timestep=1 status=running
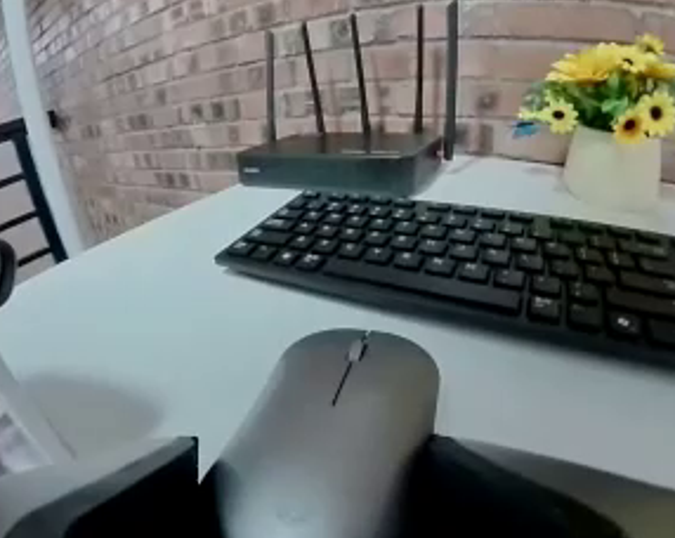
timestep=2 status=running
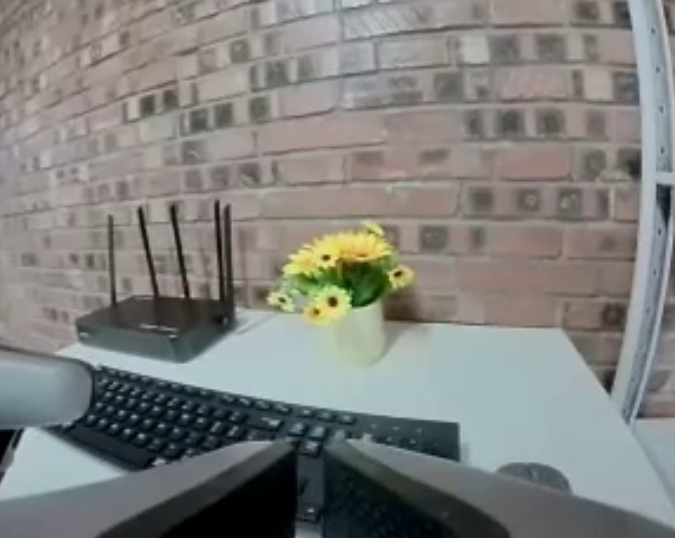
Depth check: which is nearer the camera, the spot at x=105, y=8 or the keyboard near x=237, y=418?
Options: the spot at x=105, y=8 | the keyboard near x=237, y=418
the keyboard near x=237, y=418
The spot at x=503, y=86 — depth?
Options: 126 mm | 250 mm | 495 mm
495 mm
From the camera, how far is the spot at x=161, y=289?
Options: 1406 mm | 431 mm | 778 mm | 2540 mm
778 mm
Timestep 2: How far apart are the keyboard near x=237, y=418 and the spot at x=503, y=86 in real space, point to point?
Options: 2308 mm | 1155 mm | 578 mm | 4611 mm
578 mm
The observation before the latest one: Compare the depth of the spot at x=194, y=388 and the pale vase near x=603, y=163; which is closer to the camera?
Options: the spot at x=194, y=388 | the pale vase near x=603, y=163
the spot at x=194, y=388
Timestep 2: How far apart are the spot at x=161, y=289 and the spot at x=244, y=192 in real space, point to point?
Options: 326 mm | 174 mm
326 mm
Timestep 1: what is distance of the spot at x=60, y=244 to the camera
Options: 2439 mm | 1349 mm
1349 mm
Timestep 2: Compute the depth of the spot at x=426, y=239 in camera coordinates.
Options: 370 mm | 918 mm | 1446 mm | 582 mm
582 mm
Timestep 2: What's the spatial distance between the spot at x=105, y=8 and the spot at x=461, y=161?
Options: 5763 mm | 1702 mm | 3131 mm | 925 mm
925 mm
